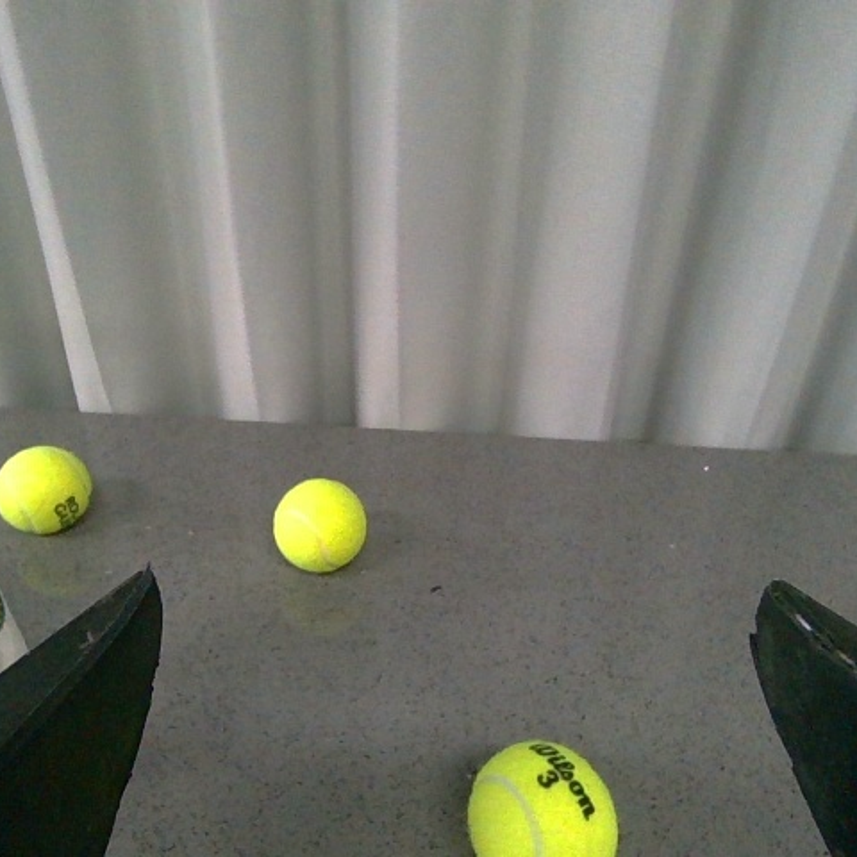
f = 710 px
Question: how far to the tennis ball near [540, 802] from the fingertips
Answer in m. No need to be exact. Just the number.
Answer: 0.26

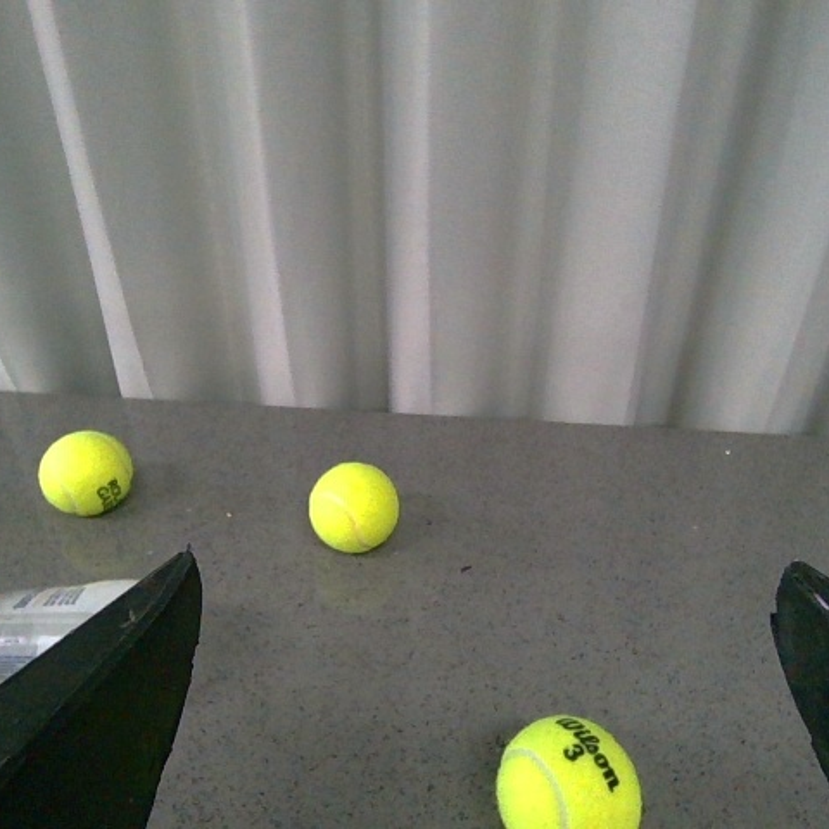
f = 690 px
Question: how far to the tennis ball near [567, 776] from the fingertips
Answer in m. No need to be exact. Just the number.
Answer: 0.26

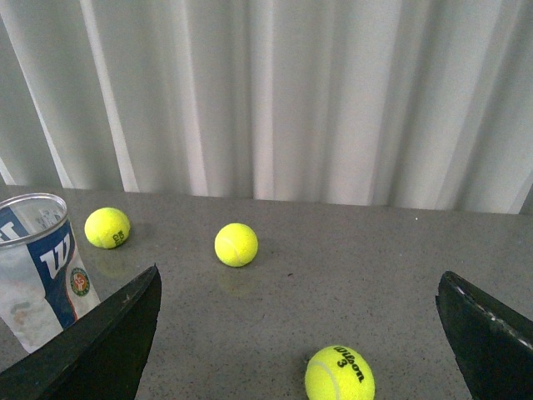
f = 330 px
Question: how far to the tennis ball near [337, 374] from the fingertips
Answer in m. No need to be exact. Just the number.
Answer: 0.26

